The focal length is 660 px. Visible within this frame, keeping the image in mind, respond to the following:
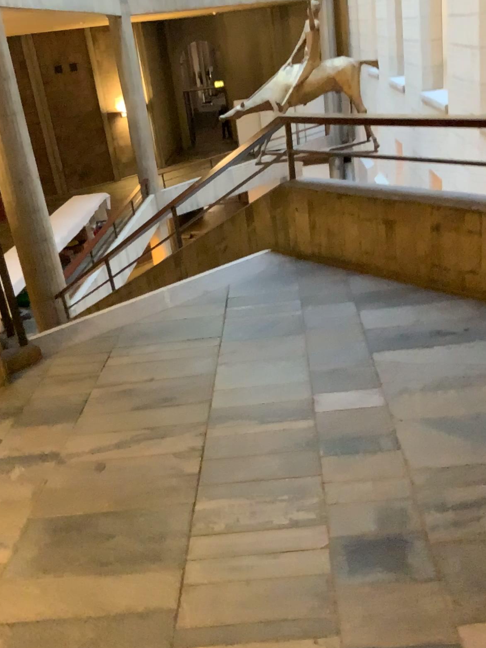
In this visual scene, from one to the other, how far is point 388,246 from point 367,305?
518 mm

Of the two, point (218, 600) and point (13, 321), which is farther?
point (13, 321)

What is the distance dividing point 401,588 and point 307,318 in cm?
191

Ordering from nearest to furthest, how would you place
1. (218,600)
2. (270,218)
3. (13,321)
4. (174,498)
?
(218,600) → (174,498) → (13,321) → (270,218)

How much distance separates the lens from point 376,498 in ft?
7.39

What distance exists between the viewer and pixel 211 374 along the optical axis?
321 centimetres

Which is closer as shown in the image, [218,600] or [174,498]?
[218,600]

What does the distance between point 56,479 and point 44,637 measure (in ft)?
2.46

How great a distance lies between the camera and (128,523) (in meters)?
2.32

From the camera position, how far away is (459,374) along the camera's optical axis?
9.46ft

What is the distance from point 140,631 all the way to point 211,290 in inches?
101

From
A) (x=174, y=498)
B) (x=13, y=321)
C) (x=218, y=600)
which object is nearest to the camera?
(x=218, y=600)

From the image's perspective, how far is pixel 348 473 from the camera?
2393mm

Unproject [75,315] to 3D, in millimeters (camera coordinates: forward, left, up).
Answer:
(4117, 1036, 56)

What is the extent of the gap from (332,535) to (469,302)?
188 centimetres

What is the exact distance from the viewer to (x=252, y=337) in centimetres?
352

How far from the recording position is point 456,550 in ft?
6.53

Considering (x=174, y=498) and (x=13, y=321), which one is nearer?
(x=174, y=498)

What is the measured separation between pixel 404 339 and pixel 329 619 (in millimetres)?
1668

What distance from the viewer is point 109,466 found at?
263 centimetres

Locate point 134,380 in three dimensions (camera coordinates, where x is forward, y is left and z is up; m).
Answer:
(3.26, 0.53, -0.27)

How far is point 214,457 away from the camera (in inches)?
102

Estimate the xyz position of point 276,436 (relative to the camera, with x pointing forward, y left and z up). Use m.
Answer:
(2.67, -0.14, -0.45)
